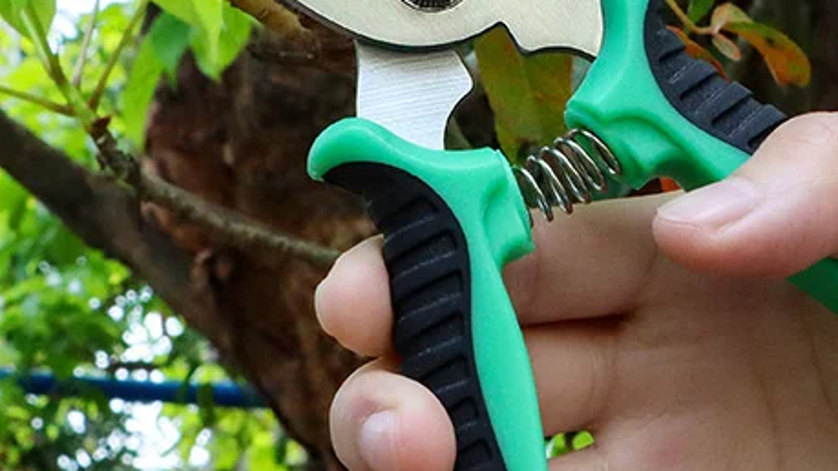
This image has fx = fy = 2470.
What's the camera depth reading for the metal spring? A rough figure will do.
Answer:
412 millimetres.
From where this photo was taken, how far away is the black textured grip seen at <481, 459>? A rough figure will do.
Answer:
387 millimetres.
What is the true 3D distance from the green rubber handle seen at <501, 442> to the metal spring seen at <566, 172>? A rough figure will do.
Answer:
50 millimetres.
